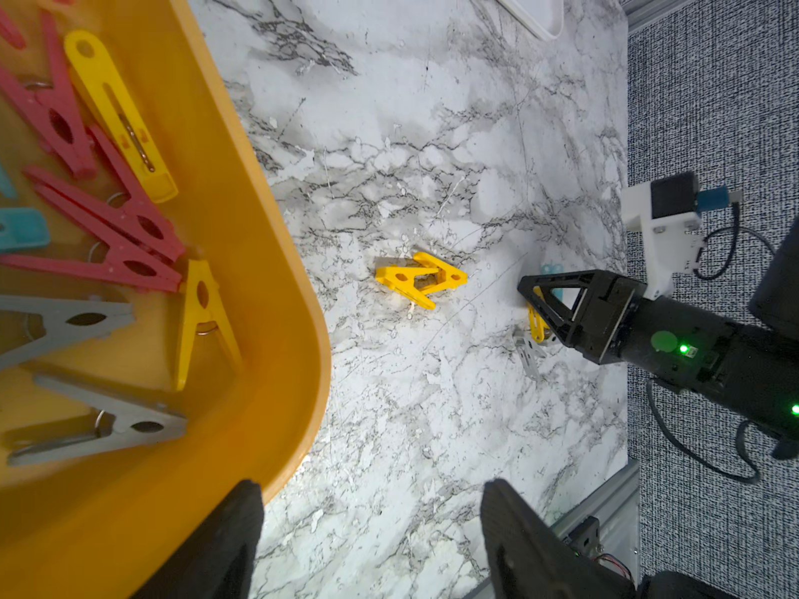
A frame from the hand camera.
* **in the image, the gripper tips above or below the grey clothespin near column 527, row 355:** below
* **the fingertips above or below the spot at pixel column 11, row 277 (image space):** below
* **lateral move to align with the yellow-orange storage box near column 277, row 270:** 3.3 cm left
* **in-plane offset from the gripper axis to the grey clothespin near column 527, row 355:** 16.9 cm right, then 11.3 cm down
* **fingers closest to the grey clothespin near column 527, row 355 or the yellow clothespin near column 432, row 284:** the yellow clothespin
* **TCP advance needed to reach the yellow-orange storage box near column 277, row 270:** 5.7 cm
